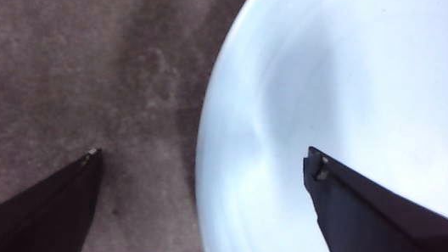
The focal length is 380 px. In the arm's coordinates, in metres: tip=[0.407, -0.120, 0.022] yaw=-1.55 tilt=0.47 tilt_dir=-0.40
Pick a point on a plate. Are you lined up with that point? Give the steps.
Plate: pixel (344, 59)
Where the gripper would land: (203, 161)
Error right in the picture ≈ 0.060 m
Error up in the picture ≈ 0.038 m
Picture right, in the arm's axes = (cos(yaw), sin(yaw)) = (cos(-1.55), sin(-1.55)) = (0.021, -1.000)
Picture up, in the arm's axes = (-sin(yaw), cos(yaw)) = (1.000, 0.021)
Move = error right * picture right + error up * picture up = 0.060 * (0.021, -1.000) + 0.038 * (1.000, 0.021) = (0.039, -0.059) m
New position = tip + move = (0.407, -0.120) + (0.039, -0.059) = (0.446, -0.179) m
Length of the move = sqrt(0.039^2 + (-0.059)^2) = 0.071 m
Lined up (within 0.02 m)? 0.071 >= 0.02, so no
